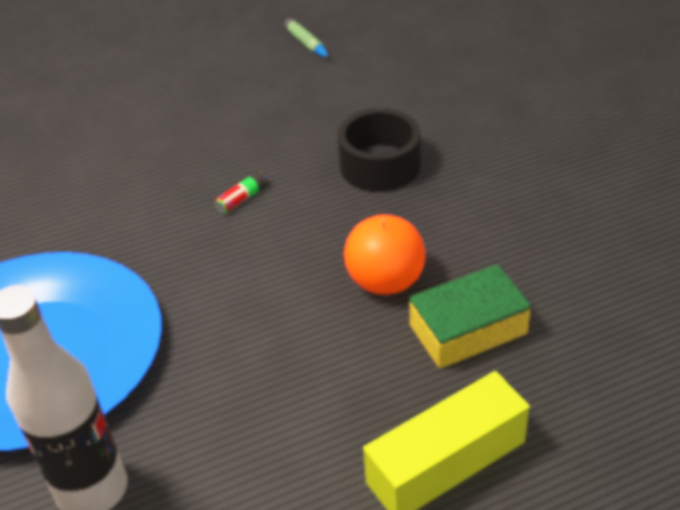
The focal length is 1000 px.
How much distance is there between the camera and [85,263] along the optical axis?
3.414 feet

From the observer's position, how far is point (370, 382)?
36.67 inches

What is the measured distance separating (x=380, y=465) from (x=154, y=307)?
0.304 m

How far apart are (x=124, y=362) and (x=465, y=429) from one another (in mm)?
332

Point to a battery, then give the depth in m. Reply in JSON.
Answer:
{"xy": [242, 193], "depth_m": 1.111}

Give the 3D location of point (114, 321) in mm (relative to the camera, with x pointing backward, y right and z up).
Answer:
(-997, -217, -65)

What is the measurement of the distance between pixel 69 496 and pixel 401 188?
1.620ft

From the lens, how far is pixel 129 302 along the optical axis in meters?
1.004

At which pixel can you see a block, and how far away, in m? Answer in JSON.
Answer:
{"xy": [445, 445], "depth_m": 0.813}

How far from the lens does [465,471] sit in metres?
0.841

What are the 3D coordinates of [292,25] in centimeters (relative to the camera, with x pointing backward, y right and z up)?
(-135.3, -6.2, 30.8)

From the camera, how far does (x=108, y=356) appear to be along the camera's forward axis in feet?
3.180

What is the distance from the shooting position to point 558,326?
0.965 m

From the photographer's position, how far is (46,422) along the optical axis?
75.8cm

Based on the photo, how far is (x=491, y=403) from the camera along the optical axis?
0.841 meters
